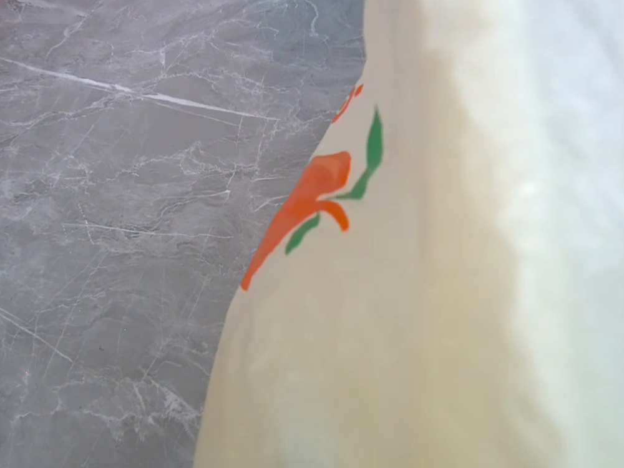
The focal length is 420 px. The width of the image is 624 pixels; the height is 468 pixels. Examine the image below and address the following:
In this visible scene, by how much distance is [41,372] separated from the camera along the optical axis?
0.311 meters

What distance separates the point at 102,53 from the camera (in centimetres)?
40.0

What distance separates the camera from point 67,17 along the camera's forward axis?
0.423 m

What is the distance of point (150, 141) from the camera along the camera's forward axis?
1.178 ft

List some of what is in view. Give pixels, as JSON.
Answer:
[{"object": "bag film", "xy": [446, 313]}]

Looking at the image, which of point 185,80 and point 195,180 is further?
point 185,80

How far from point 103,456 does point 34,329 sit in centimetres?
11.3

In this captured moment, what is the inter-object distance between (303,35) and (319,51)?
0.88 inches

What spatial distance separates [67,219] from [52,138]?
8.5 cm

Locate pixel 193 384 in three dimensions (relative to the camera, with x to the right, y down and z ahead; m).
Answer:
(-0.085, 0.098, 0.291)

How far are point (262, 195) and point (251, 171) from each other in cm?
2.2

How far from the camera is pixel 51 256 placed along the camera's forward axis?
0.339 m

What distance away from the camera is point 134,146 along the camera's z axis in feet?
1.181

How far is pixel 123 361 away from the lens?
0.995ft

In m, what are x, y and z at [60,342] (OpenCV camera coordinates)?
(-0.197, 0.079, 0.315)

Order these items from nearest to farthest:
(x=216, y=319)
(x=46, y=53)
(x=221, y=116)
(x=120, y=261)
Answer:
(x=216, y=319) < (x=120, y=261) < (x=221, y=116) < (x=46, y=53)

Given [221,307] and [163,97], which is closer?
[221,307]

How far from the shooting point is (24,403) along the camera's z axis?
305 mm
